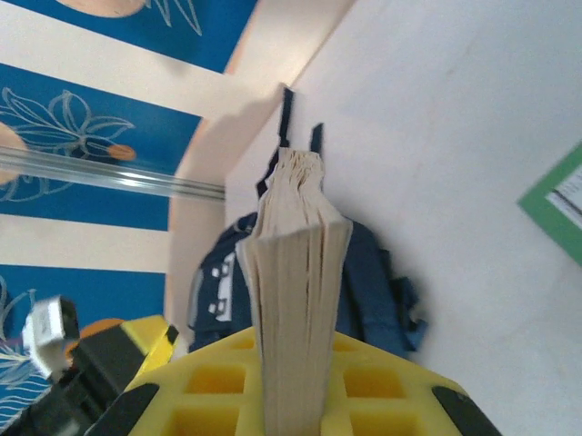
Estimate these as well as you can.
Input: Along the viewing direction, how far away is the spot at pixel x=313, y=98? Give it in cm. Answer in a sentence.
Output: The spot at pixel x=313, y=98 has a depth from the camera of 59.6 cm.
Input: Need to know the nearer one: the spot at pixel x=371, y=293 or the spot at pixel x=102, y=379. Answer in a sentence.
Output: Of the spot at pixel x=102, y=379 and the spot at pixel x=371, y=293, the one nearer the lens is the spot at pixel x=102, y=379.
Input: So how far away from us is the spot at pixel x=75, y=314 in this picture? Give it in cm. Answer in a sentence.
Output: Relative to the camera, the spot at pixel x=75, y=314 sits at a depth of 36.5 cm.
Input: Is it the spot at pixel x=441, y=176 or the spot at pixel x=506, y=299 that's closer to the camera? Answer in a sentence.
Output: Of the spot at pixel x=441, y=176 and the spot at pixel x=506, y=299, the lower depth value goes to the spot at pixel x=506, y=299.
